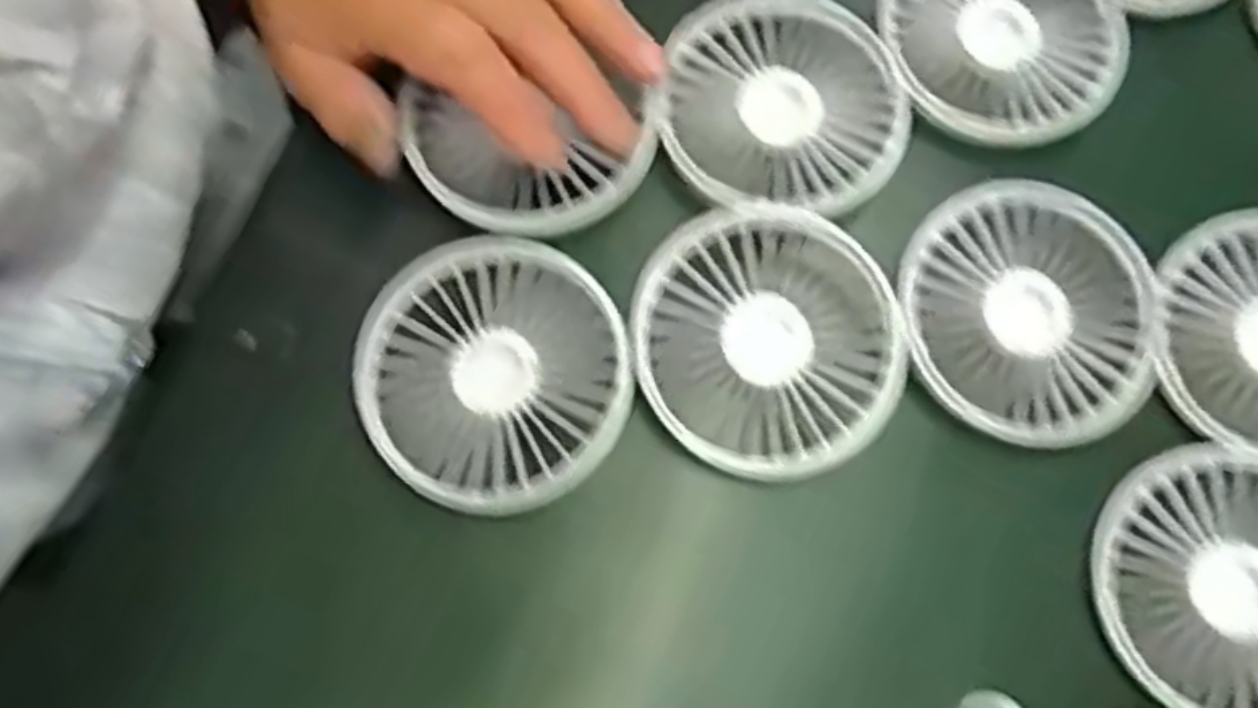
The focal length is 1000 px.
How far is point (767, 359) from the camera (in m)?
0.327
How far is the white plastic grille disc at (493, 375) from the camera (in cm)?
32.7
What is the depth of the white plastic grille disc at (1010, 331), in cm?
34.2
